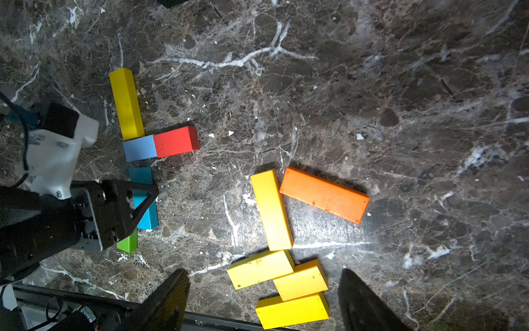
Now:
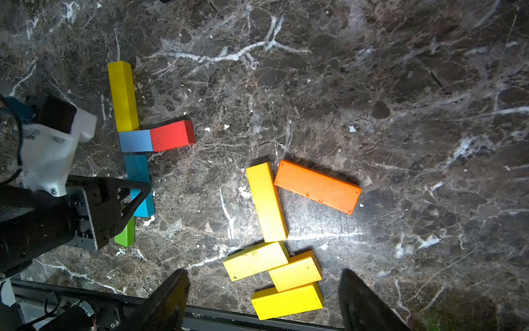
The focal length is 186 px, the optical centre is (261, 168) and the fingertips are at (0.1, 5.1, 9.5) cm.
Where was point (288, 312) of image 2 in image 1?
[294, 322]
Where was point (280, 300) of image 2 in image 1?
[285, 309]
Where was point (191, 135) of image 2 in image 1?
[195, 141]
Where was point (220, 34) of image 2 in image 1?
[224, 40]
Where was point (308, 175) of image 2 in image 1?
[314, 183]
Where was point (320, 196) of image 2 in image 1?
[327, 204]
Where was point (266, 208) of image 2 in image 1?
[271, 215]
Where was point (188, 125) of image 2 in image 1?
[191, 131]
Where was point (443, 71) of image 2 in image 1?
[454, 78]
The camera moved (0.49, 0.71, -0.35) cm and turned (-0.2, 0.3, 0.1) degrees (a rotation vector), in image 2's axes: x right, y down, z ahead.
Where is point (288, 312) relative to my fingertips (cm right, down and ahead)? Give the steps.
In image 1: (294, 322)
Lens distortion: small
Corrected for the turn = (294, 322) rotated by (0.2, -0.3, -0.1) degrees = (293, 321)
Parallax in y = 321 - 312 = 9 px, too small to triangulate
Estimated depth ≈ 23.2 cm
Right of the camera ≈ 3.4 cm
Down from the camera ≈ 16.8 cm
Offset = (right, down, depth) - fingertips = (3.4, 16.8, 23.2) - (0.1, 5.1, 9.5) = (3.3, 11.7, 13.7) cm
If I closed now, would that point be between the fingertips? no
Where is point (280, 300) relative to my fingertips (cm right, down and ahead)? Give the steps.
In image 1: (285, 309)
Lens distortion: small
Corrected for the turn = (285, 309) rotated by (0.2, -0.3, -0.1) degrees = (284, 308)
Parallax in y = 308 - 300 = 8 px, too small to triangulate
Estimated depth ≈ 23.4 cm
Right of the camera ≈ 2.3 cm
Down from the camera ≈ 15.4 cm
Offset = (right, down, depth) - fingertips = (2.3, 15.4, 23.4) - (0.1, 5.1, 9.5) = (2.2, 10.3, 13.9) cm
If I closed now, would that point be between the fingertips? no
